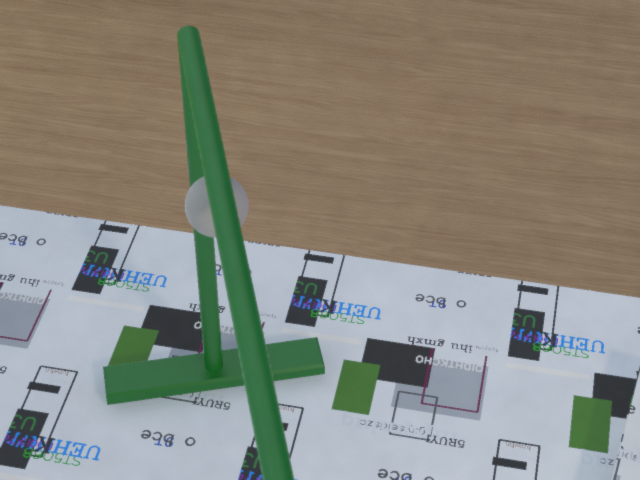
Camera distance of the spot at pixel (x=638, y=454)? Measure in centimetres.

97.9

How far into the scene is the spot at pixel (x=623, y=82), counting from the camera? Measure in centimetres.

242.8

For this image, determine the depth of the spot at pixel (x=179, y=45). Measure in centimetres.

83.5

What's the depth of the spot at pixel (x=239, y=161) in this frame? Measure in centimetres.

228.3

